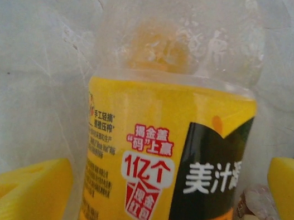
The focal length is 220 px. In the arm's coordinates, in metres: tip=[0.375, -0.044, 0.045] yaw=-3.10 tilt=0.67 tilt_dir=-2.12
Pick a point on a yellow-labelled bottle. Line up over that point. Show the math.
Yellow-labelled bottle: pixel (171, 120)
Going straight down, the gripper lands at: (169, 169)
Gap right in the image ≈ -0.015 m
Gap up in the image ≈ 0.024 m
Image right, in the arm's axes = (cos(yaw), sin(yaw)) = (cos(-3.10), sin(-3.10)) = (-0.999, -0.042)
Image up, in the arm's axes = (-sin(yaw), cos(yaw)) = (0.042, -0.999)
Move = gap right × image right + gap up × image up = -0.015 × (-0.999, -0.042) + 0.024 × (0.042, -0.999) = (0.016, -0.023) m
Target = tip + move = (0.375, -0.044) + (0.016, -0.023) = (0.391, -0.067) m
Length of the move = √(0.016² + (-0.023)²) = 0.028 m
Lined up to begin with (within 0.02 m)? 0.028 ≥ 0.02, so no
